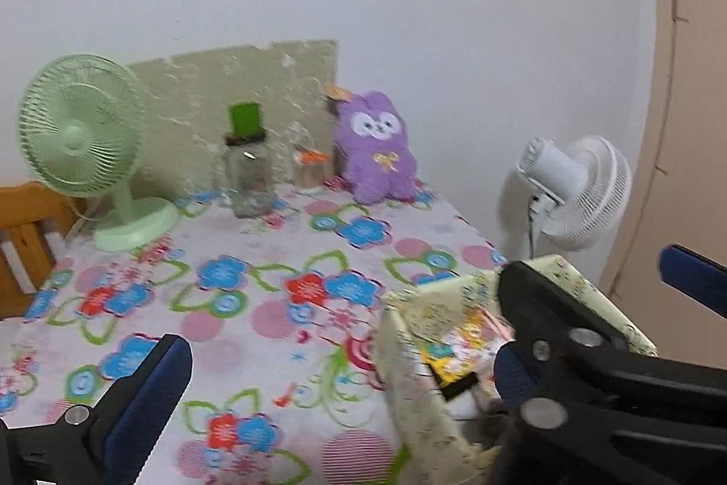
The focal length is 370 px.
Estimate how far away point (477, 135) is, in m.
0.81
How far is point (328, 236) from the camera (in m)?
0.56
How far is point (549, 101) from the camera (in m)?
0.80
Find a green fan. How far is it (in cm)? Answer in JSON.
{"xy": [81, 125], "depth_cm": 38.4}
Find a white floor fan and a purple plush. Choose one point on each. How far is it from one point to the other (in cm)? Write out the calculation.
White floor fan: at (582, 181), depth ≈ 69.7 cm
Purple plush: at (371, 130), depth ≈ 63.9 cm
Gap across the image ≈ 49.8 cm
Depth gap = 69.7 − 63.9 = 5.8 cm
Total distance = √(gap across the image² + depth gap²) = √(49.8² + 5.8²) = 50.1 cm
